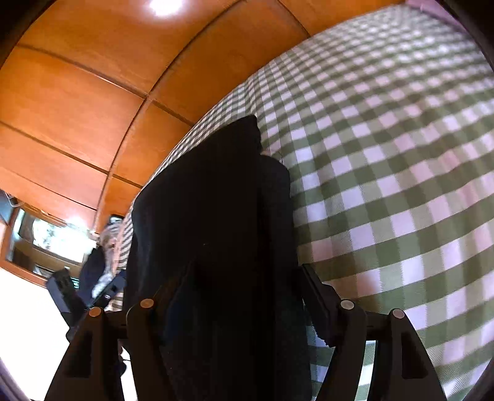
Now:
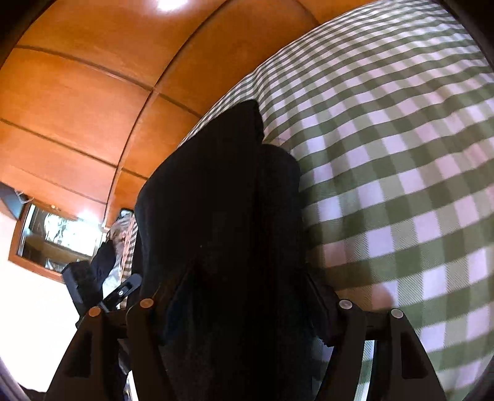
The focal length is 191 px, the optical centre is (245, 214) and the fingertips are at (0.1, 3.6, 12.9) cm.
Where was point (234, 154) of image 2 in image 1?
[233, 166]
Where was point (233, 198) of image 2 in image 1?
[233, 207]
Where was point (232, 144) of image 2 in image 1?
[230, 156]
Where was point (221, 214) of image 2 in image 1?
[222, 222]
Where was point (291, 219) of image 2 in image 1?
[286, 223]
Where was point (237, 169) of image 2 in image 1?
[236, 180]
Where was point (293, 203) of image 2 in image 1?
[285, 208]
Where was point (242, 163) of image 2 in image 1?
[240, 174]
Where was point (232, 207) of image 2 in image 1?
[233, 215]
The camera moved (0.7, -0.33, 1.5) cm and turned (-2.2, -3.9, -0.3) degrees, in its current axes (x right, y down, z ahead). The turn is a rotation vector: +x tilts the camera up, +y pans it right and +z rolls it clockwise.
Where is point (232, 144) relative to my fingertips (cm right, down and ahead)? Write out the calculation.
In image 1: (230, 156)
Lens distortion: small
Corrected for the turn = (230, 156) rotated by (2.2, 3.9, 0.3) degrees = (243, 148)
Parallax in x = 243 - 232 = 11 px
Pixels from centre = 243 - 245 = -2 px
Depth = (focal length * move right - pixels from centre * move ahead) / parallax = (191 * 0.7 - (-2) * 1.5) / 11 = (133.7 - (-3)) / 11 = 136.7 / 11 = 12.4 cm
Right of the camera ≈ -0.9 cm
Down from the camera ≈ -4.8 cm
From the fingertips = (right, down, depth) - fingertips = (-0.9, -4.8, 12.4) - (0.1, 3.6, 12.9) = (-1.0, -8.4, -0.5) cm
Would closing now pinch that exact spot? no
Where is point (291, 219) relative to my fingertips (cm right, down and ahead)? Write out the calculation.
In image 1: (286, 223)
Lens distortion: small
Corrected for the turn = (286, 223) rotated by (2.2, 3.9, 0.3) degrees = (300, 216)
Parallax in x = 300 - 291 = 9 px, too small to triangulate
Depth by eye ≈ 11.0 cm
Right of the camera = (x - centre x) * depth / focal length = (291 - 245) * 11.0 / 191 = 2.6 cm
Down from the camera = (y - centre y) * depth / focal length = (219 - 214) * 11.0 / 191 = 0.3 cm
From the fingertips = (right, down, depth) - fingertips = (2.6, 0.3, 11.0) - (0.1, 3.6, 12.9) = (2.5, -3.3, -1.9) cm
Would closing now pinch that exact spot? no
